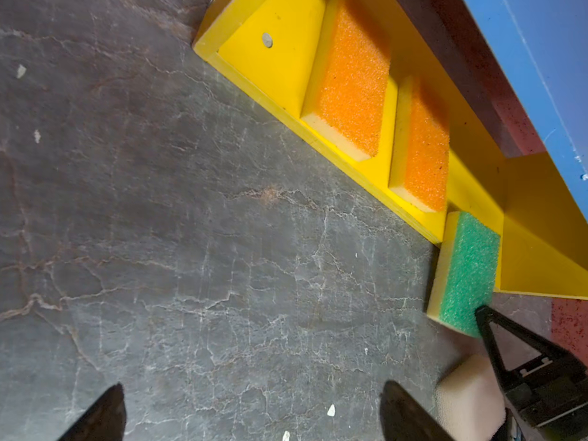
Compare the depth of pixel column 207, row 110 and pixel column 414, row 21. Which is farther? Pixel column 414, row 21.
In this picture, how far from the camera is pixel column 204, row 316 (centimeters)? 19.2 centimeters.
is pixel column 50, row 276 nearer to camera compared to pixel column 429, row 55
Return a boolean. True
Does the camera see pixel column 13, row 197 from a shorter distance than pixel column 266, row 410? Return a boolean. True
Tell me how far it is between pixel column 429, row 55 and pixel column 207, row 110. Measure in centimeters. 31.1 centimeters.
